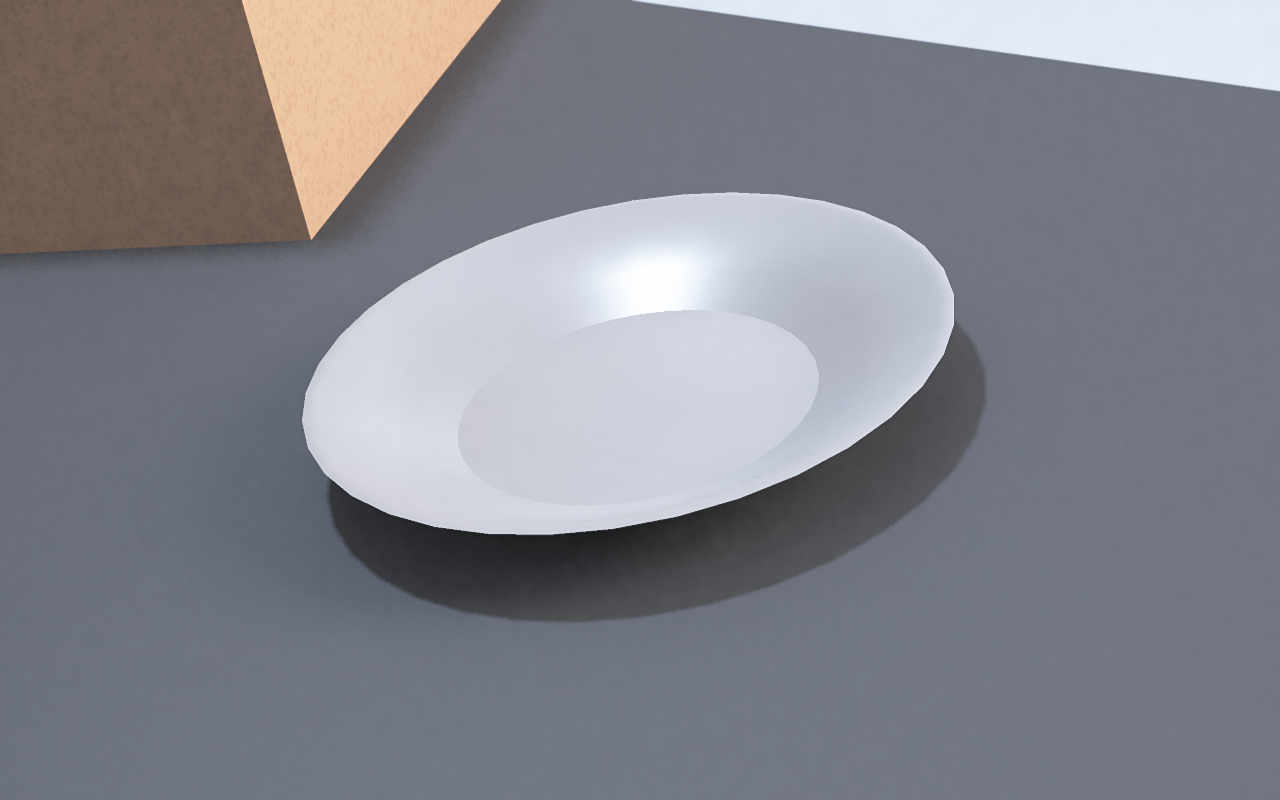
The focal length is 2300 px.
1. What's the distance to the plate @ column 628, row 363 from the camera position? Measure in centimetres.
61.9
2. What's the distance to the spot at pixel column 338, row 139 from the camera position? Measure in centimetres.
75.5
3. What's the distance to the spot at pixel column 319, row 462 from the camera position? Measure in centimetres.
56.9
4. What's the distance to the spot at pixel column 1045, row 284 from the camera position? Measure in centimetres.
62.2
